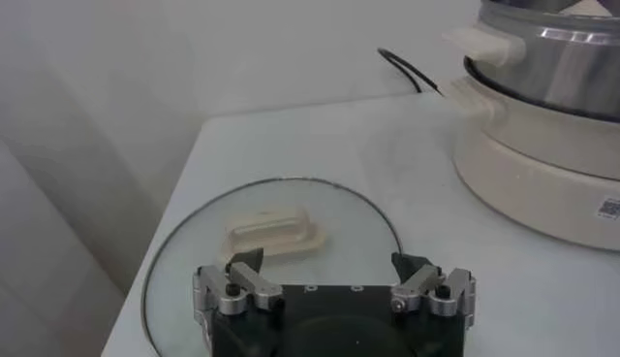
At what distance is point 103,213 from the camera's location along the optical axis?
756 mm

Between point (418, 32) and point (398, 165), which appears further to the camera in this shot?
point (418, 32)

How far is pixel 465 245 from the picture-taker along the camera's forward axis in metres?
0.35

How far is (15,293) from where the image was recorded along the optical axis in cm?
49.7

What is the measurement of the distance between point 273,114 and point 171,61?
0.687ft

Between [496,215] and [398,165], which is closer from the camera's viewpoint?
[496,215]

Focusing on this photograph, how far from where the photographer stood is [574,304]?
11.41 inches

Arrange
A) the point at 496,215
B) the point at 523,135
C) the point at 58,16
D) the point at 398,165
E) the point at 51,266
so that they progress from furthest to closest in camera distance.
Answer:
the point at 51,266, the point at 58,16, the point at 398,165, the point at 496,215, the point at 523,135

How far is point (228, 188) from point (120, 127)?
1.107ft

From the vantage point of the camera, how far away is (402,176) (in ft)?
1.51

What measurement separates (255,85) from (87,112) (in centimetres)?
32.9

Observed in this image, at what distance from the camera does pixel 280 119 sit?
0.63m

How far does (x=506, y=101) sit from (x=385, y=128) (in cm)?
26.2

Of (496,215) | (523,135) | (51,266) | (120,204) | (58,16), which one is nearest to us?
(523,135)

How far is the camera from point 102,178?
0.70 metres

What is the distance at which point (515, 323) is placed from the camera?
281 millimetres

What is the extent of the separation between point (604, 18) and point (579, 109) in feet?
0.23

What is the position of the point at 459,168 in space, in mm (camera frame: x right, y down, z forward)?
(204, -16, 438)

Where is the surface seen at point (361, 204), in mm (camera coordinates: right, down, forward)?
(65, 31, 415)

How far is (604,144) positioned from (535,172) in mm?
61

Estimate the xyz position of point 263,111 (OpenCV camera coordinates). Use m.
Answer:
(-0.099, -0.142, 0.661)

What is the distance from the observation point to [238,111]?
65.4cm
